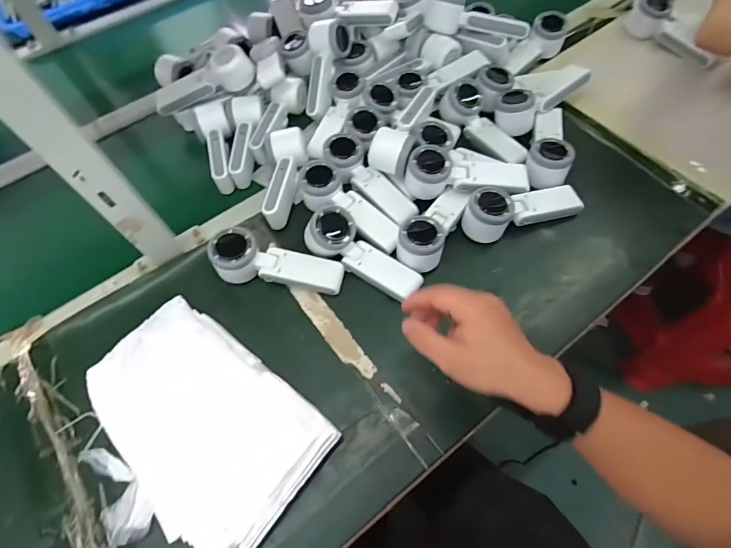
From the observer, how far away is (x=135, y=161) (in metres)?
1.104

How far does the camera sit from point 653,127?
2.256 ft

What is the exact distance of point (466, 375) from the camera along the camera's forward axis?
0.351m

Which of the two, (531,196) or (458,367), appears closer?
(458,367)

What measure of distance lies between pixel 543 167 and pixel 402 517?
1.846 ft

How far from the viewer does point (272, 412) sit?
43.1 centimetres

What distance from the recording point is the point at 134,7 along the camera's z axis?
3.107 feet

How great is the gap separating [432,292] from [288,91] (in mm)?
479

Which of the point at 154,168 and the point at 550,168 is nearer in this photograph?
the point at 550,168

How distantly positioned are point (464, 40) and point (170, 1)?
748 millimetres

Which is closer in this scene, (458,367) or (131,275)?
(458,367)

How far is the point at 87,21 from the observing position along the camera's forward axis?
90.6 centimetres

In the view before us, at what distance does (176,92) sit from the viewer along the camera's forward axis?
66.9cm

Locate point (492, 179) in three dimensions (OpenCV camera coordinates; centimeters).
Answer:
(17.1, -12.7, 54.1)

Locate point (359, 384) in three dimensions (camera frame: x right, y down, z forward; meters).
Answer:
(-0.006, 0.128, 0.477)

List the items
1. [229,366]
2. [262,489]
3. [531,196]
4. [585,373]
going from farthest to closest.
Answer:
[585,373] → [531,196] → [229,366] → [262,489]

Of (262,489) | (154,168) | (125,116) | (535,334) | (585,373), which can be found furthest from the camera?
(585,373)

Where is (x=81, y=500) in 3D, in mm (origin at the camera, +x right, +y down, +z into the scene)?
(-290, 232, 434)

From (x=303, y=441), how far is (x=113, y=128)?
66.2 centimetres

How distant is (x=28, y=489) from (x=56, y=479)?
0.029m

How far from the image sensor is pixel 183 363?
1.491 ft

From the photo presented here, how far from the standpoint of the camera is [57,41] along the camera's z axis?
0.883 metres

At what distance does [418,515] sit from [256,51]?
2.670 ft
